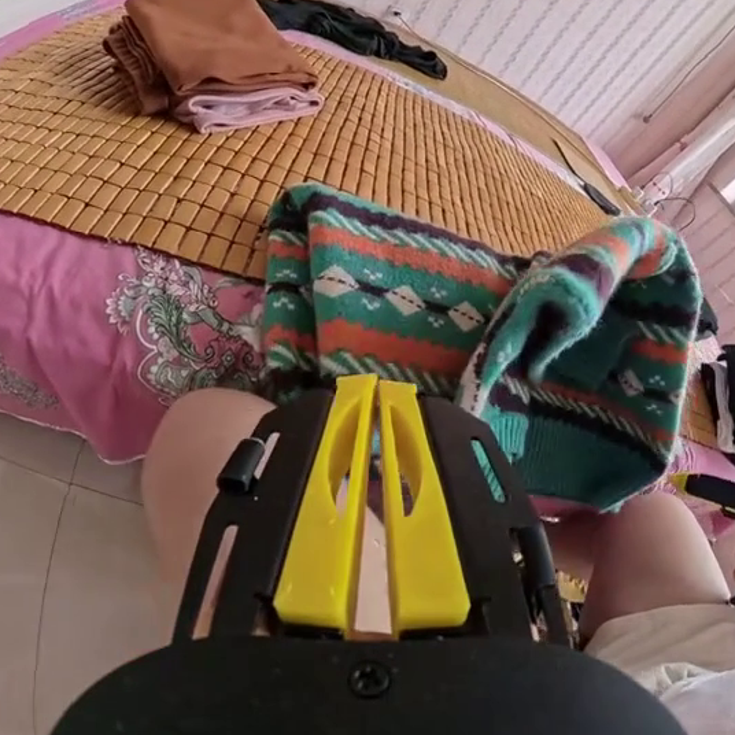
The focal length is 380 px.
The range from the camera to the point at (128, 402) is 303 millimeters.
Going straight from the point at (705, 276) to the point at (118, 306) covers 2153 millimeters.
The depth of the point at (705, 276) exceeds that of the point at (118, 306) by 1104 millimeters.
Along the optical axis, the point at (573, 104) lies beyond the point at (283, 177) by 1081 millimeters.
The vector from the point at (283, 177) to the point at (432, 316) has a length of 248 millimeters.
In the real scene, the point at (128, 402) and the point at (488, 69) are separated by 1979 millimeters, point to point.
